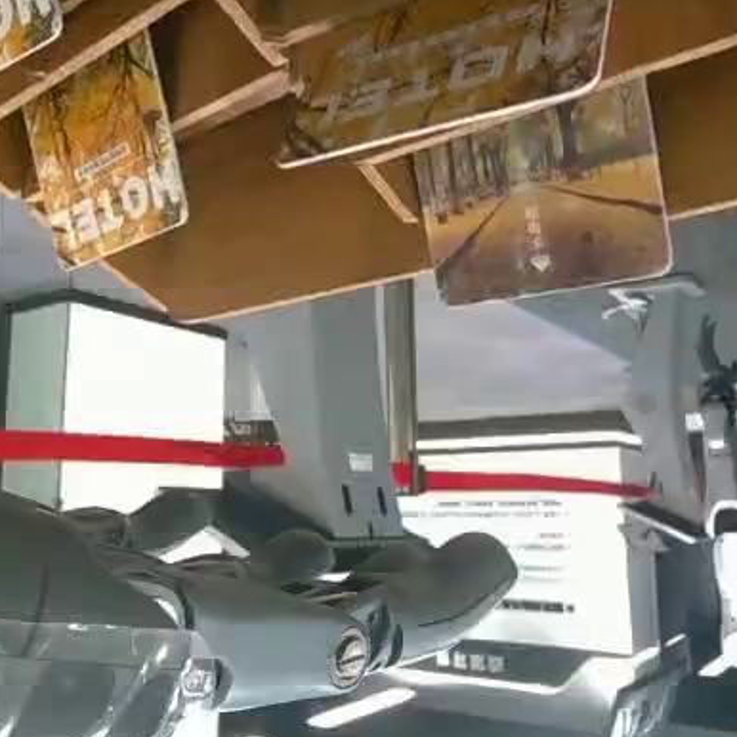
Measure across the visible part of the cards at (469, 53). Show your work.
Real span: about 5.3 cm
Endpoints: (298, 109), (609, 9)
Apparent span = sqrt((609 - 298)^2 + (109 - 9)^2) = 327 px
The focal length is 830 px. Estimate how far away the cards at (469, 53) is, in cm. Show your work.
Depth = focal length * real span / apparent span = 830 * 5.3 / 327 = 13.5 cm
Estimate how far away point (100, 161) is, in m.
0.21
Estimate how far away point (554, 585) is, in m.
6.04
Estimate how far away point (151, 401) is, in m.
3.45
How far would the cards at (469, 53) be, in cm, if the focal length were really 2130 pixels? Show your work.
Depth = focal length * real span / apparent span = 2130 * 5.3 / 327 = 34.5 cm
